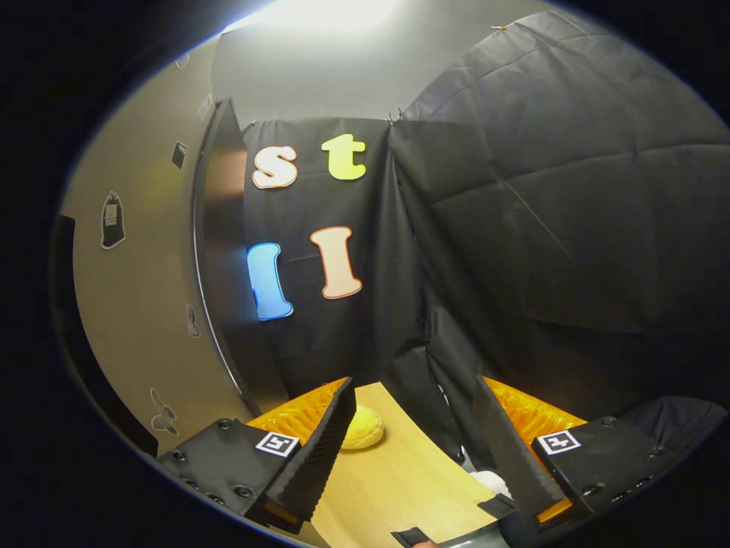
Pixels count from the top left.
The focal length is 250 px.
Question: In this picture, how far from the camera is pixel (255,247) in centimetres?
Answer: 82.8

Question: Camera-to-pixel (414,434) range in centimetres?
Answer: 48.8

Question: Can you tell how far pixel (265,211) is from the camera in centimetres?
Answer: 84.5

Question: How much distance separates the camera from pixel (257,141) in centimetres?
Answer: 80.8

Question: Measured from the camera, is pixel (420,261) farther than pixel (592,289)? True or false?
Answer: true

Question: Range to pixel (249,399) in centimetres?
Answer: 34.3

